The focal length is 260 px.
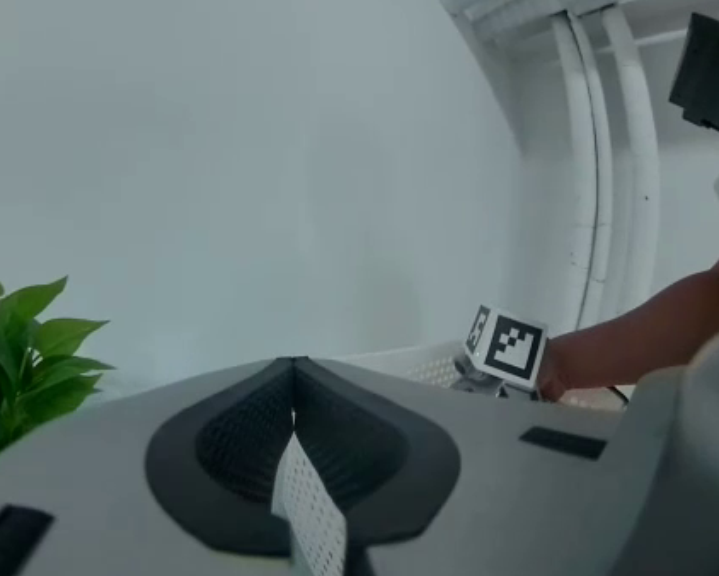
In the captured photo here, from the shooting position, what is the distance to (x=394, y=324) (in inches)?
29.19

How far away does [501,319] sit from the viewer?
0.264 m

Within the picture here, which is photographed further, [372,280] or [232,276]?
[372,280]

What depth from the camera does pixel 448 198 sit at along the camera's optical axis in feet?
2.477

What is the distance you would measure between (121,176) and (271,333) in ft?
1.423

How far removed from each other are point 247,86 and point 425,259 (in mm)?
630

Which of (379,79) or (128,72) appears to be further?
(379,79)

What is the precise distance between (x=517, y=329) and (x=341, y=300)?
1.346 feet

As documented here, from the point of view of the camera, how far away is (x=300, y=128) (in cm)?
45.2

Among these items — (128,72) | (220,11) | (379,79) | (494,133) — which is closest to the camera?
(128,72)

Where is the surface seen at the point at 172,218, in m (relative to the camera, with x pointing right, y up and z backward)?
(-0.326, 0.113, -0.361)

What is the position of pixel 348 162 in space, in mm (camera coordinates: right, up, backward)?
(-15, 279, -535)

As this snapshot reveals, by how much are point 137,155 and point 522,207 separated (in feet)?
4.396

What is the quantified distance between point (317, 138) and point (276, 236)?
0.230 metres

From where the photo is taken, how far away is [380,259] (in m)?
0.654

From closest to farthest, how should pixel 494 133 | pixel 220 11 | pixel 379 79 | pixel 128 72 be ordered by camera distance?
pixel 128 72 < pixel 220 11 < pixel 379 79 < pixel 494 133

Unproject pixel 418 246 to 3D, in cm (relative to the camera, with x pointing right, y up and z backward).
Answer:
(16.4, 11.1, -72.0)

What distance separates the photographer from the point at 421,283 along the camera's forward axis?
0.763 metres

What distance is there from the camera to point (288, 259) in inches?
20.22

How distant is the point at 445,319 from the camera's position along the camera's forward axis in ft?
2.868

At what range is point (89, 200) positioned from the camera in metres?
0.264

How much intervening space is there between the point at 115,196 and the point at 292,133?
36.8 centimetres

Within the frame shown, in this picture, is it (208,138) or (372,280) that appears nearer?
(208,138)
